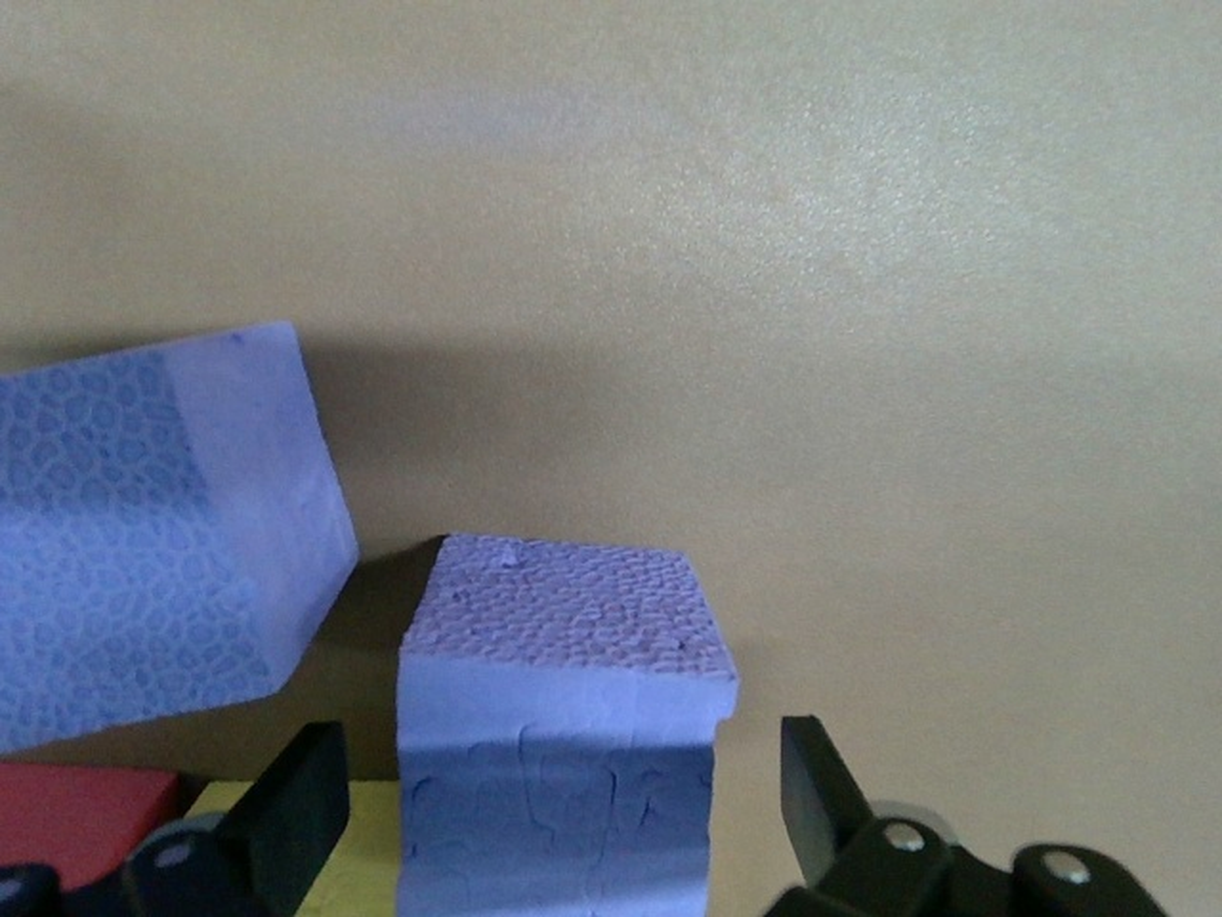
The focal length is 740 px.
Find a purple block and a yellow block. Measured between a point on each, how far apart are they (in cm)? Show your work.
Purple block: at (180, 543), depth ≈ 11.1 cm
Yellow block: at (358, 877), depth ≈ 15.9 cm
Difference across the image ≈ 7.8 cm
Depth difference = 15.9 - 11.1 = 4.8 cm
Total distance = sqrt(difference across the image^2 + depth difference^2) = sqrt(7.8^2 + 4.8^2) = 9.2 cm
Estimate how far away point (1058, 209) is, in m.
0.17
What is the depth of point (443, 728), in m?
0.12
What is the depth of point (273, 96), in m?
0.15
